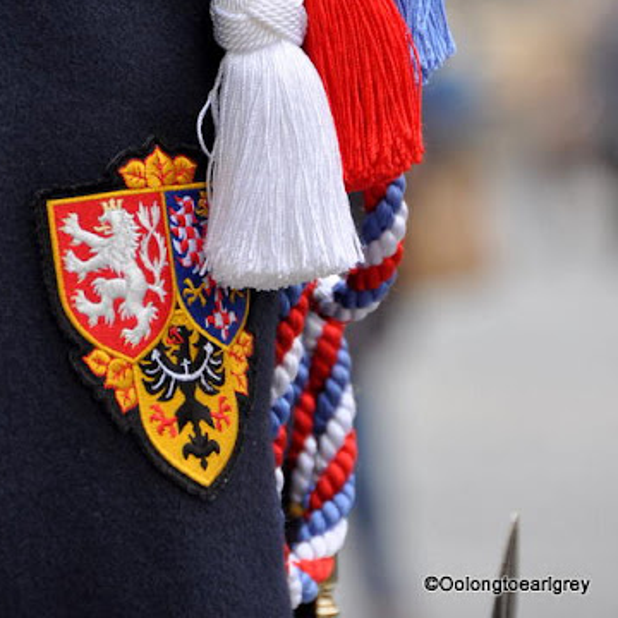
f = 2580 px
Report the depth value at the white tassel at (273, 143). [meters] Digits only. 0.678
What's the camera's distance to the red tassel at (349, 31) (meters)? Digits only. 0.692
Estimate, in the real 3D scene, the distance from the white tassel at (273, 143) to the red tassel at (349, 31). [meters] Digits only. 0.039
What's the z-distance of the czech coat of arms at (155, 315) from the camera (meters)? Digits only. 0.671
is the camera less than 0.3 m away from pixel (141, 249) Nope
